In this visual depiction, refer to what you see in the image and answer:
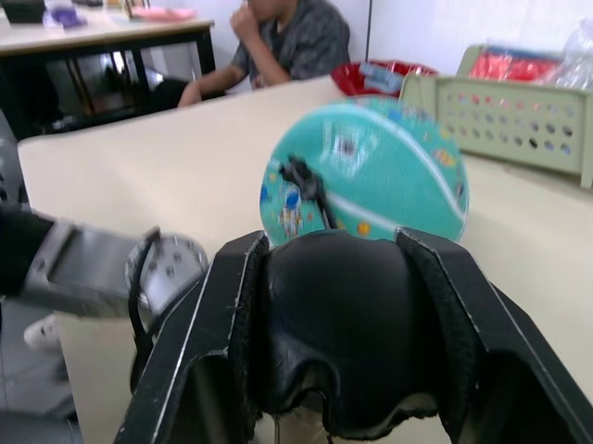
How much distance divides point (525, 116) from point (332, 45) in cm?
80.1

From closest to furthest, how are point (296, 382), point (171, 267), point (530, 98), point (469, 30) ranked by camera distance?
point (296, 382) → point (171, 267) → point (530, 98) → point (469, 30)

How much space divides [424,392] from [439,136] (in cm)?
25.2

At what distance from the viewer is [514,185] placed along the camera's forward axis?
1.587 feet

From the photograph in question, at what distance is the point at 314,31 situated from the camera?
1.134 meters

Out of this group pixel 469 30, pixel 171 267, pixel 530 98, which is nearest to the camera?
pixel 171 267

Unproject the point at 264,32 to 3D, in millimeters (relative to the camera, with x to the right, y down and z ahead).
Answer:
(-127, -689, 1321)

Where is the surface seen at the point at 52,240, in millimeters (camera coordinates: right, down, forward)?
(-172, 15, 248)

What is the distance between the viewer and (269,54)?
125.3 centimetres

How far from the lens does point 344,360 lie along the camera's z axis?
62 millimetres

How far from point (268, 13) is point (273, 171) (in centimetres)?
112.8

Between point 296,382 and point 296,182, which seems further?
point 296,182

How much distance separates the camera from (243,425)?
0.060 meters

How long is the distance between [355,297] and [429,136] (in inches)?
9.31

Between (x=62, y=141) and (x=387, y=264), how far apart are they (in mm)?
757

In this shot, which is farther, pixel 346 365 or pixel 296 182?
pixel 296 182

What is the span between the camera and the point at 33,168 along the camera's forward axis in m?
0.559

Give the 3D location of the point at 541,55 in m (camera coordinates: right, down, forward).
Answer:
(0.408, -0.276, 0.598)

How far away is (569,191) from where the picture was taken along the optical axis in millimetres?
469

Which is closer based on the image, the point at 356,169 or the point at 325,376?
the point at 325,376

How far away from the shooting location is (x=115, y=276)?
0.258m

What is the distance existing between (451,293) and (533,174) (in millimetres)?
547

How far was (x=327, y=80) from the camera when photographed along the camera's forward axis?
91.3 centimetres
